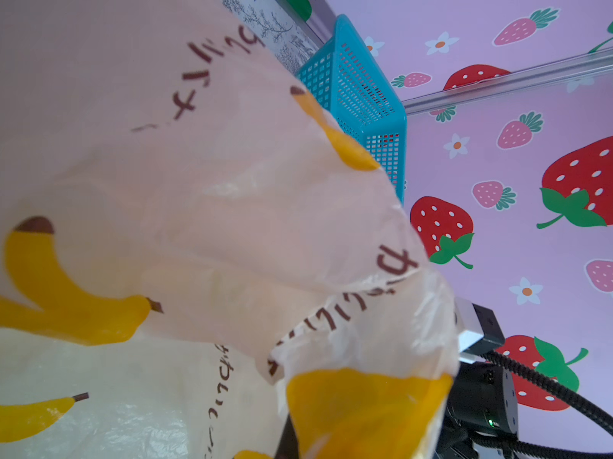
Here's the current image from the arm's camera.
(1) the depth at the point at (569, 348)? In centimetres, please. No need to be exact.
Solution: It's 56 cm away.
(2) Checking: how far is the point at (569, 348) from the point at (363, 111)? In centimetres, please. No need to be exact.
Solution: Roughly 70 cm.
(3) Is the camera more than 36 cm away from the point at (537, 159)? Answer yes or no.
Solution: yes
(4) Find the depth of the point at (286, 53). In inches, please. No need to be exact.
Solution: Around 17 in.
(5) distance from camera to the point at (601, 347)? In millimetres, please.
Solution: 533 mm.
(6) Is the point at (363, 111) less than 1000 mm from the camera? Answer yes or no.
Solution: yes
